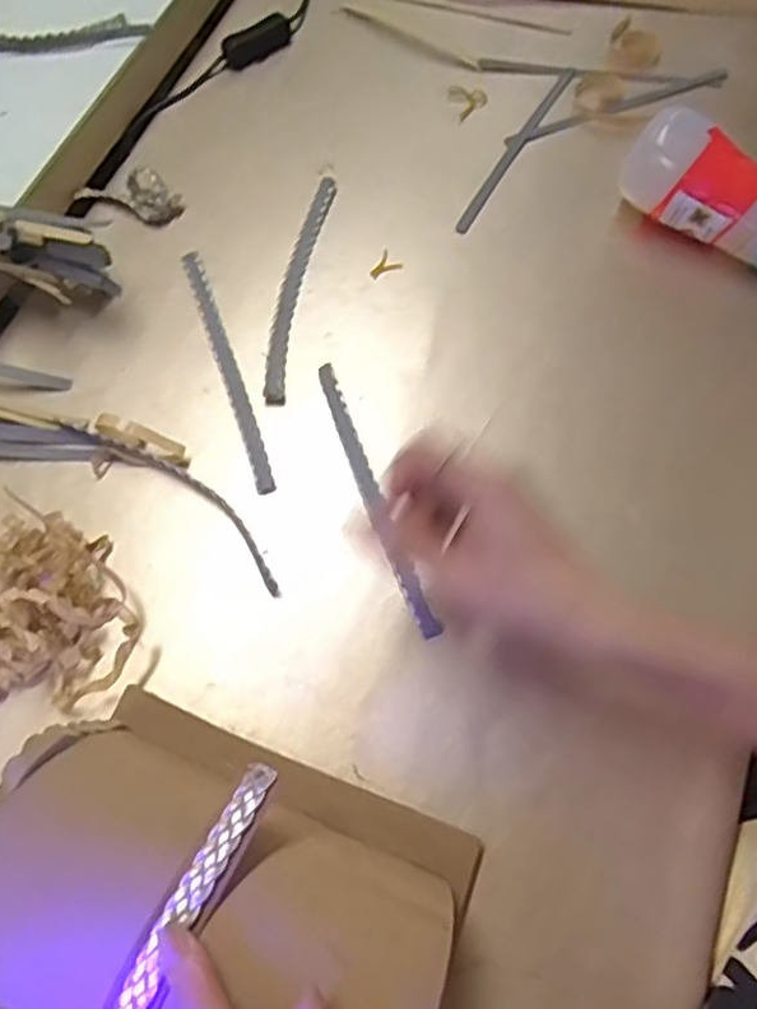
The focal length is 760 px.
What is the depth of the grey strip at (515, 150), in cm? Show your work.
Edges: (570, 68), (456, 231)
Physical size ≈ 15.2 cm
Size in the image = sqrt((570 - 456)^2 + (231 - 68)^2) = 199 px
Depth = focal length * physical size / size in the image = 760 * 15.2 / 199 = 58.1 cm
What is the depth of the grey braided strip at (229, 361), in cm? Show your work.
Edges: (190, 253), (269, 494)
Physical size ≈ 17.0 cm
Size in the image = sqrt((269 - 190)^2 + (494 - 253)^2) = 254 px
Depth = focal length * physical size / size in the image = 760 * 17.0 / 254 = 50.9 cm
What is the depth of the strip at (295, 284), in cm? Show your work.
Edges: (326, 173), (269, 406)
Physical size ≈ 17.0 cm
Size in the image = sqrt((326 - 269)^2 + (406 - 173)^2) = 240 px
Depth = focal length * physical size / size in the image = 760 * 17.0 / 240 = 53.8 cm
